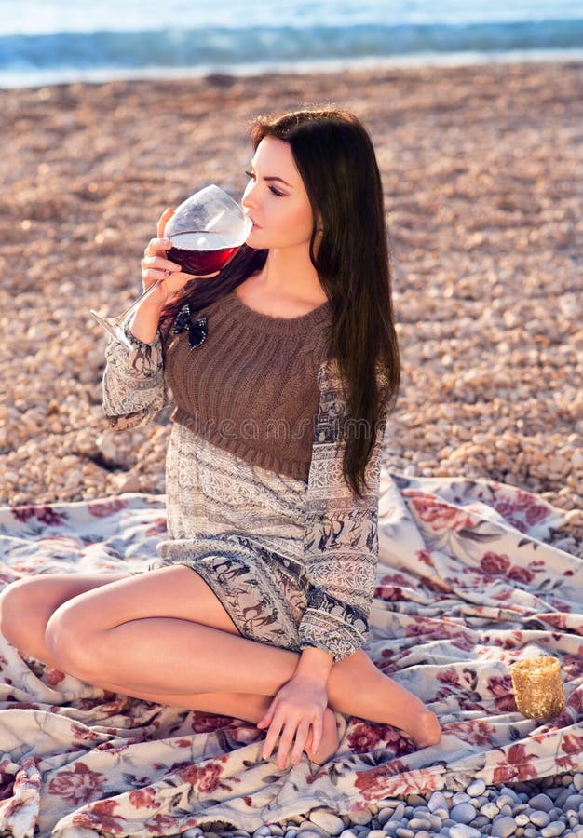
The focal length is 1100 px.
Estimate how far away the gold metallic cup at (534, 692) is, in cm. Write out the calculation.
Opposite edges: (540, 655), (540, 721)
Physical span ≈ 16.9 cm
Apparent span = 721 − 655 = 66 px
Distance from the camera = focal length × physical span ÷ apparent span = 1100 × 16.9 ÷ 66 = 281.7 cm
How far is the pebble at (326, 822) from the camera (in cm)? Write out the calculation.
Opposite edges: (311, 812), (342, 831)
Physical span ≈ 8.5 cm
Apparent span = √((342 − 311)² + (831 − 812)²) = 36 px
Distance from the camera = focal length × physical span ÷ apparent span = 1100 × 8.5 ÷ 36 = 259.7 cm
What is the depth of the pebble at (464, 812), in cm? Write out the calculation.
Opposite edges: (449, 813), (476, 813)
Physical span ≈ 6.2 cm
Apparent span = 476 − 449 = 27 px
Distance from the camera = focal length × physical span ÷ apparent span = 1100 × 6.2 ÷ 27 = 252.6 cm
